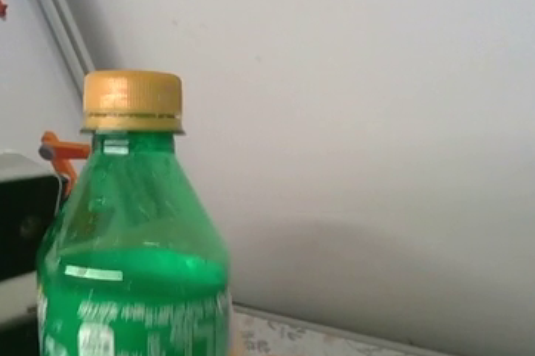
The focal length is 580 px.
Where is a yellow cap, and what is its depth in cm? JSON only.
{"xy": [120, 99], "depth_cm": 17.2}
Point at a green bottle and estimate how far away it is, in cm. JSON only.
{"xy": [133, 262], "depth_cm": 16.8}
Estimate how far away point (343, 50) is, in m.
0.622
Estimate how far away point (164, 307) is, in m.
0.167
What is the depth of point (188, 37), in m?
0.754
